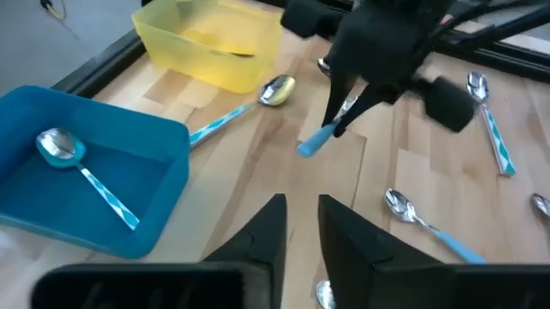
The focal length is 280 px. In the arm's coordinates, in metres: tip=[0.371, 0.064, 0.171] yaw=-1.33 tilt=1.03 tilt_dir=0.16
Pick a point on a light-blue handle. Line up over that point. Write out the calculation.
Light-blue handle: pixel (314, 142)
Going straight down, the gripper lands at: (266, 302)
Gap right in the image ~ 0.037 m
Gap up in the image ~ 0.126 m
Image right, in the arm's axes = (cos(yaw), sin(yaw)) = (cos(-1.33), sin(-1.33)) = (0.238, -0.971)
Image up, in the arm's axes = (-sin(yaw), cos(yaw)) = (0.971, 0.238)
Move = gap right * image right + gap up * image up = 0.037 * (0.238, -0.971) + 0.126 * (0.971, 0.238) = (0.131, -0.006) m
New position = tip + move = (0.371, 0.064) + (0.131, -0.006) = (0.502, 0.058) m
Length of the move = sqrt(0.131**2 + (-0.006)**2) = 0.131 m
Already lined up (within 0.02 m)? 0.131 >= 0.02, so no
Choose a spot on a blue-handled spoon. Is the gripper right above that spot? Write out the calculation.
Blue-handled spoon: pixel (59, 148)
Going straight down, the gripper lands at: (266, 302)
Gap right in the image ~ -0.225 m
Gap up in the image ~ 0.138 m
Image right, in the arm's axes = (cos(yaw), sin(yaw)) = (cos(-1.33), sin(-1.33)) = (0.238, -0.971)
Image up, in the arm's axes = (-sin(yaw), cos(yaw)) = (0.971, 0.238)
Move = gap right * image right + gap up * image up = -0.225 * (0.238, -0.971) + 0.138 * (0.971, 0.238) = (0.080, 0.251) m
New position = tip + move = (0.371, 0.064) + (0.080, 0.251) = (0.451, 0.315) m
Length of the move = sqrt(0.080**2 + 0.251**2) = 0.263 m
Lined up (within 0.02 m)? 0.263 >= 0.02, so no
